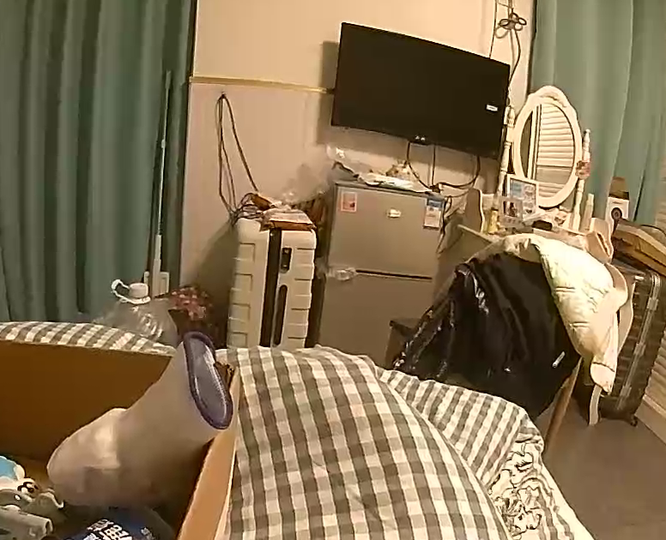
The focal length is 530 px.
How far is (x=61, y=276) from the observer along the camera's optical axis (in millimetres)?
2034

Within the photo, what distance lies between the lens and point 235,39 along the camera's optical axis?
196.7 centimetres

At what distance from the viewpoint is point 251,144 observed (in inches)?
80.91

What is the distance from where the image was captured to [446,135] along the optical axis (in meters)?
2.11

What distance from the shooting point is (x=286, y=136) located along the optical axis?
6.770 feet

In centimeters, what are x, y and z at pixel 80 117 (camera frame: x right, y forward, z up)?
(-98.2, 193.5, 67.4)

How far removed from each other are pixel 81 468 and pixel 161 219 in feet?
6.46

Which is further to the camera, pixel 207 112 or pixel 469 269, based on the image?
pixel 207 112

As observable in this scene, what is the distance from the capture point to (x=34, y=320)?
2.05m

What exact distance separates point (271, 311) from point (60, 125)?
1163 mm

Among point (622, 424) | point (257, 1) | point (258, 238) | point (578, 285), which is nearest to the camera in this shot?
point (578, 285)

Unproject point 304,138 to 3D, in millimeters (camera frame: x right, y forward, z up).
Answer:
(-98, 2074, 528)

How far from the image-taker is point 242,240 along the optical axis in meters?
1.70

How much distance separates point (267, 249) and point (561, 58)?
5.252 feet

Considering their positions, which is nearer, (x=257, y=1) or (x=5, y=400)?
(x=5, y=400)

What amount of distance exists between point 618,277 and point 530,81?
3.975 ft

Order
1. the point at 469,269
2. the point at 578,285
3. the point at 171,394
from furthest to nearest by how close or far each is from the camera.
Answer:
the point at 469,269 > the point at 578,285 > the point at 171,394

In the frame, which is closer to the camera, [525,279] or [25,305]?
[525,279]

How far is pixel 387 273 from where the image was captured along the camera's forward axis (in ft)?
6.14

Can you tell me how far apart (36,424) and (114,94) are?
1943 mm

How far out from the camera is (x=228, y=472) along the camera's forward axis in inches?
11.10

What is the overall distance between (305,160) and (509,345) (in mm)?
1227

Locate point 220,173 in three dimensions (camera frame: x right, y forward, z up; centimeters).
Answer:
(-43.1, 206.7, 39.4)
